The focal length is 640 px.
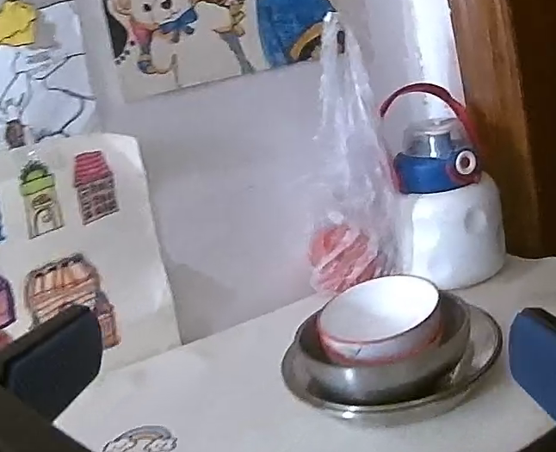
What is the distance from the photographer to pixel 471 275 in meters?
0.59

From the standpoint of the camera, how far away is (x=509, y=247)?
65.9 centimetres

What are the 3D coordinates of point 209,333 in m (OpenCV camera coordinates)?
(-0.068, 0.108, 0.628)

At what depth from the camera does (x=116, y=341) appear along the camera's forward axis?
58.4 centimetres

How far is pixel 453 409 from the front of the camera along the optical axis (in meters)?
0.42

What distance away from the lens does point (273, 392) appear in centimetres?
50.2

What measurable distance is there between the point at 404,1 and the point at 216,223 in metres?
0.32

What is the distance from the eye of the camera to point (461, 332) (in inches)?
16.37

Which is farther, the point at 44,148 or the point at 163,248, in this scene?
the point at 163,248

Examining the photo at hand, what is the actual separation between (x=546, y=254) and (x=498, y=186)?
0.09 metres

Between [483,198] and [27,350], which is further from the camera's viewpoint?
[483,198]

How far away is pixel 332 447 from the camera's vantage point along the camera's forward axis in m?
0.41

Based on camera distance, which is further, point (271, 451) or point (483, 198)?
point (483, 198)

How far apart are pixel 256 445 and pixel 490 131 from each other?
395 mm

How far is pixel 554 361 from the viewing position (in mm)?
106

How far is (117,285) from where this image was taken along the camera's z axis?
582mm

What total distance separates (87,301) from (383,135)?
1.028 feet

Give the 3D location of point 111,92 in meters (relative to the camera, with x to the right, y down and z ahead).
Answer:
(-0.150, -0.117, 0.549)

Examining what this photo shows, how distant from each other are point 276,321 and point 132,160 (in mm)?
208

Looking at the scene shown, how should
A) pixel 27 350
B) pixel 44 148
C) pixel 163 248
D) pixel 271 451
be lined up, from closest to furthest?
pixel 27 350, pixel 271 451, pixel 44 148, pixel 163 248

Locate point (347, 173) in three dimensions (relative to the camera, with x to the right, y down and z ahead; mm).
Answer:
(62, -47, 569)

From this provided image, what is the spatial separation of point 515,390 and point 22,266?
1.378ft

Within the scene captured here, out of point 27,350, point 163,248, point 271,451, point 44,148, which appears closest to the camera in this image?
point 27,350
